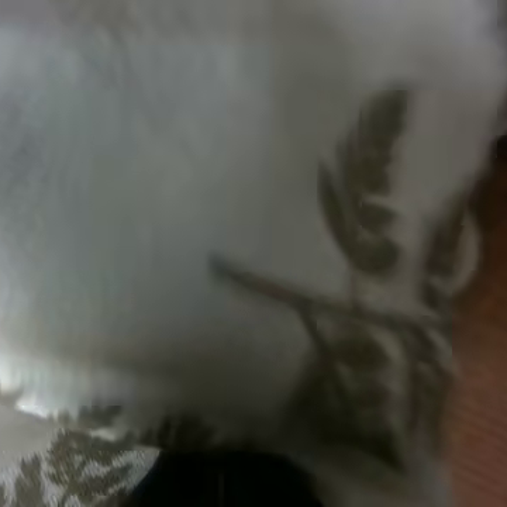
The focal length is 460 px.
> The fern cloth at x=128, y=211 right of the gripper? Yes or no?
no
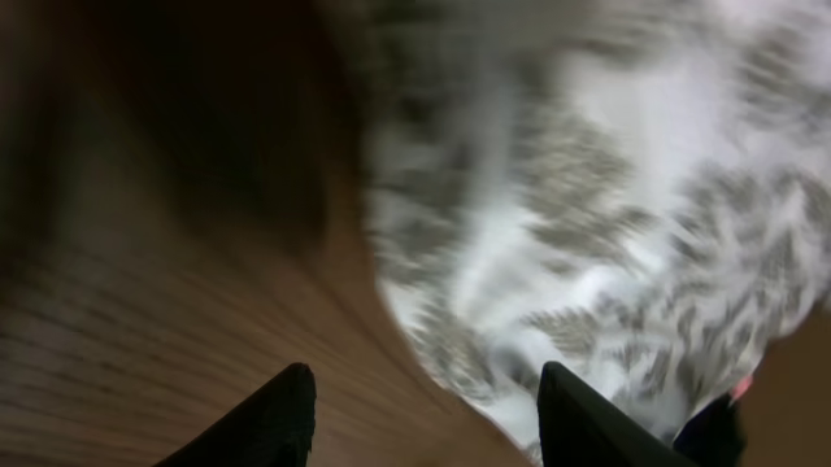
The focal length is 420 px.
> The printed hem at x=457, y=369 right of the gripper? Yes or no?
yes
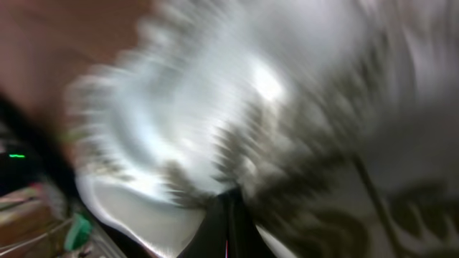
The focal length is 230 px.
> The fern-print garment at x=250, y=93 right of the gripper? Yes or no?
yes
